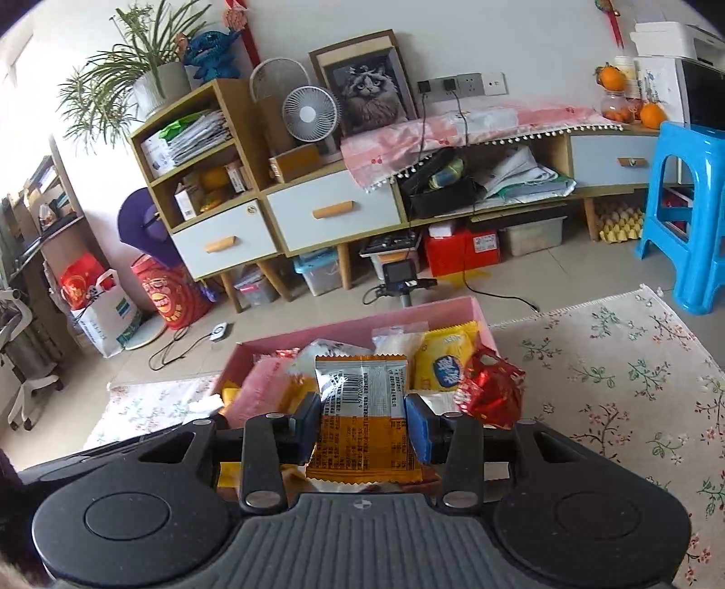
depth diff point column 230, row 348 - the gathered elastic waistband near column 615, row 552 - not in this picture
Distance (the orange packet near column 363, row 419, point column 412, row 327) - 7.0 inches
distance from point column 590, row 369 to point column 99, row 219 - 76.2 inches
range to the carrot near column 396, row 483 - carrot not visible
